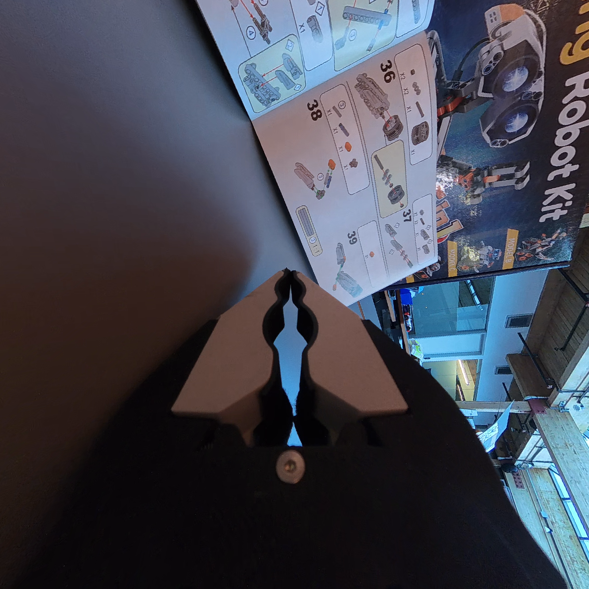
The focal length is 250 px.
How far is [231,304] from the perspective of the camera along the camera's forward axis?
4.83 inches

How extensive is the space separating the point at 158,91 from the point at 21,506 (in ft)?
0.447

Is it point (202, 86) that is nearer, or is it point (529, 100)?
point (202, 86)

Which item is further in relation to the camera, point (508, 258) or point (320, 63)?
point (508, 258)

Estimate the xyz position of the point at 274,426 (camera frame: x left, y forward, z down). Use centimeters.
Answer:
(1.1, 13.5, 7.2)

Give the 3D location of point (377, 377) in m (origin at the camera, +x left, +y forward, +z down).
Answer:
(-0.025, 0.073, 0.025)

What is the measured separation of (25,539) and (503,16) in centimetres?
29.8

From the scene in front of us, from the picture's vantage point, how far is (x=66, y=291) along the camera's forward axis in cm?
6.3

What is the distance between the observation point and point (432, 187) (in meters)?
0.210

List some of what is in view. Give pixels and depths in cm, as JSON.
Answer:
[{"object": "dark grey table", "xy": [111, 159], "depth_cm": 7.9}, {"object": "kit box", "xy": [510, 127], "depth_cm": 17.9}, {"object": "open instruction booklet", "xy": [344, 159], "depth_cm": 18.3}]

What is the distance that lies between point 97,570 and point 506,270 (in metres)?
0.332

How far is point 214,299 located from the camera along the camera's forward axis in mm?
112

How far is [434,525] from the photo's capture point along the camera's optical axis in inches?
1.68

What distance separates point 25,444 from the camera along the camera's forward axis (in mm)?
52

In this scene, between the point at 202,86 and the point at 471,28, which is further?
the point at 471,28

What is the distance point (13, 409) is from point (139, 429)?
2.4 cm

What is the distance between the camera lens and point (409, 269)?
0.254 metres

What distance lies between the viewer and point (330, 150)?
17.9 cm
